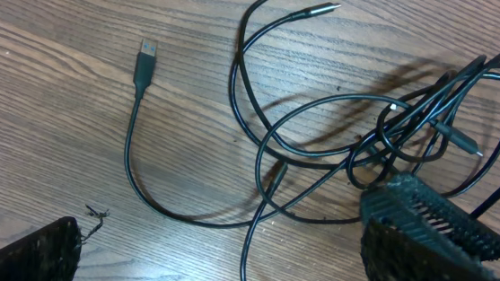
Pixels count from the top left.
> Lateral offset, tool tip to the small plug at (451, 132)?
About 7.0 inches right, I think.
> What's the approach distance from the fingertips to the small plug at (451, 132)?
Roughly 5.2 inches.
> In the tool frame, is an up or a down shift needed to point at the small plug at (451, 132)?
You'd move down.
